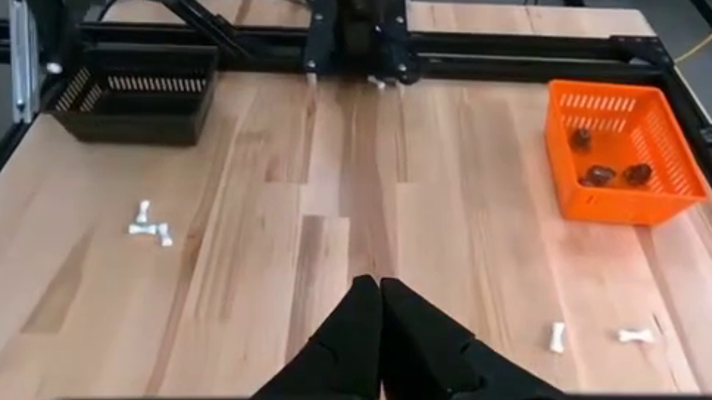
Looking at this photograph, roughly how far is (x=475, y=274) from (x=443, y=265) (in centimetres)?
2.8

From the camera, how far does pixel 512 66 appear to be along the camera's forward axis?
1.955 feet

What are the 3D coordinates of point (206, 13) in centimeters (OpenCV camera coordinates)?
(-17.2, -21.4, 54.7)

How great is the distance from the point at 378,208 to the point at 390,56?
20.7 cm

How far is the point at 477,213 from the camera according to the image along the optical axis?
460 millimetres

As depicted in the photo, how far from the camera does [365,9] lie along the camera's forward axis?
1.751ft

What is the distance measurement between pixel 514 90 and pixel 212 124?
0.36 metres

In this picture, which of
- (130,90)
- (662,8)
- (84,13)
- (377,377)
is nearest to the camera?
(377,377)

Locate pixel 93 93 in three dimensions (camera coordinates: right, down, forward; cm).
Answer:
(-30.2, -12.3, 53.7)

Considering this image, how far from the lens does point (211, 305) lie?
1.266 feet

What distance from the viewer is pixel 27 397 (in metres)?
0.33

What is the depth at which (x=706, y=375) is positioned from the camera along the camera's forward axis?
14.34 inches

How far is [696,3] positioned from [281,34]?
2655 millimetres

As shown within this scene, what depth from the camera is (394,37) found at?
0.58 m

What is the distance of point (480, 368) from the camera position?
0.06 m

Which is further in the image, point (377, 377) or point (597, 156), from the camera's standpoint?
point (597, 156)

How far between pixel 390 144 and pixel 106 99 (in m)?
0.33

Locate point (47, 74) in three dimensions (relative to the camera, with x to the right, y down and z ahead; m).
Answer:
(-0.371, -0.151, 0.560)

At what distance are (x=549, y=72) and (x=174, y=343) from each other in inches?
20.24

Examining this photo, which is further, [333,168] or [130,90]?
[130,90]

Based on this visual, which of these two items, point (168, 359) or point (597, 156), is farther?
point (597, 156)

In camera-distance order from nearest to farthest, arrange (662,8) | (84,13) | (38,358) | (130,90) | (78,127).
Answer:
1. (38,358)
2. (84,13)
3. (78,127)
4. (130,90)
5. (662,8)

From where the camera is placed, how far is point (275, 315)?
383mm
